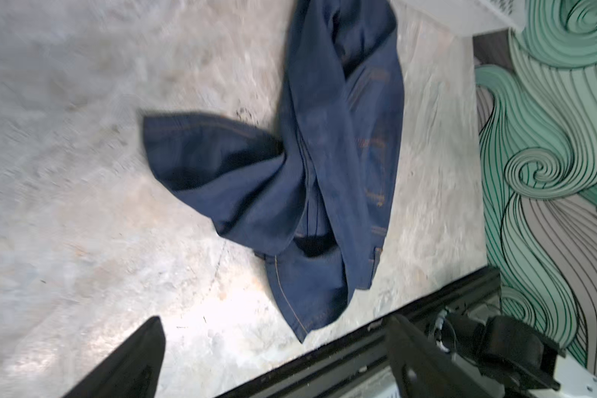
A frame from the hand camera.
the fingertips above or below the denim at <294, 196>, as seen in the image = Below
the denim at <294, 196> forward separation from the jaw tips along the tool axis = 18.7 centimetres
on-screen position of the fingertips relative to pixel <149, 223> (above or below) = Below
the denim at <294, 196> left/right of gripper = Right
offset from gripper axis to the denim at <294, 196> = Right 2.1 centimetres and down 5.8 centimetres
